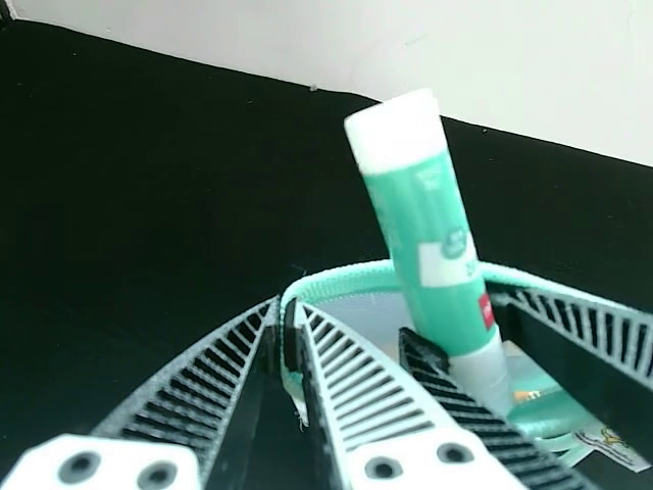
Range to the point at (102, 225)?
It's about 0.381 m away.

how far apart the teal pouch at pixel (337, 279) and the point at (169, 84)
Looks like 0.381 m.

Which is the more distant of the point at (498, 362) and the teal pouch at pixel (337, 279)?
The teal pouch at pixel (337, 279) is further away.

How far does the point at (73, 120) lie from the point of view of this shot?
It's about 0.433 m away.

Work out how far the point at (217, 360) is from the camera's viewpoint.
It's about 0.110 m away.

Determine the distance from the point at (498, 362) to the point at (150, 216).
Best guess: 0.332 m.

From where this photo was taken, how far away is the point at (169, 84)?
I'd say 0.456 m.

How far are the point at (387, 398) and the point at (102, 225) from each other?
Roughly 0.353 m in a straight line.

